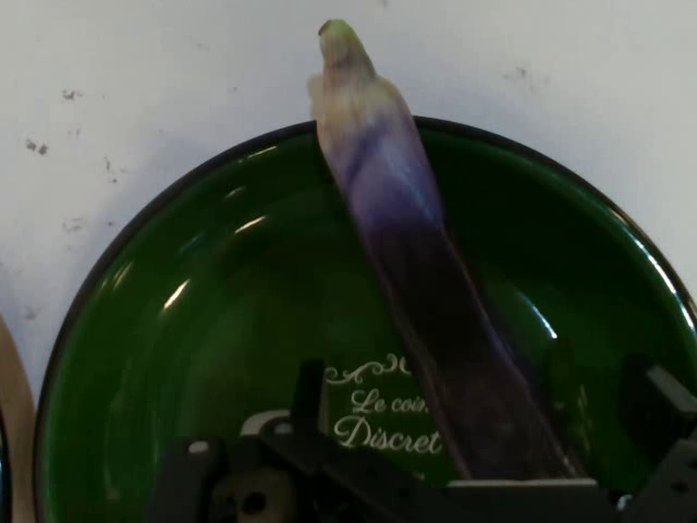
> Check whether pixel [395, 409] lies at a greater depth than pixel [504, 424]. Format: JSON
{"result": true}
> I need the actual distance from pixel [459, 355] to pixel [656, 53], not the on-screen one. In centimeters, please. Format: JSON
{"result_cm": 14.2}
> Give me the range from the camera to the long purple toy eggplant at pixel [419, 271]. In centimeters, please. Format: JSON
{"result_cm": 21.3}
> What is the distance between the camera and pixel [206, 361] (centimeters)? Format: JSON
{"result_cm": 24.5}
> Tell me the distance from the camera to pixel [459, 355]. In centimeters, please. Format: JSON
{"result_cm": 21.1}
